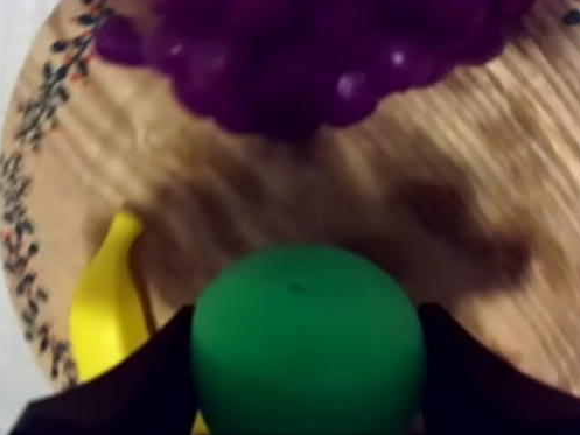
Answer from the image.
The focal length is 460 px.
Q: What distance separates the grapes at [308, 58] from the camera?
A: about 0.097 m
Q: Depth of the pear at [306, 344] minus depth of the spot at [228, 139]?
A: about -0.053 m
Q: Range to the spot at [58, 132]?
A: about 0.157 m
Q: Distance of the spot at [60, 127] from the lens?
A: about 0.156 m
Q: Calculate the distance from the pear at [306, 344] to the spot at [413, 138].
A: about 0.077 m
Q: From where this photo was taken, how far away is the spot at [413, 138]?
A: about 0.139 m
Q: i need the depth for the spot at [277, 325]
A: about 0.100 m
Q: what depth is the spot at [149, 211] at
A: about 0.163 m
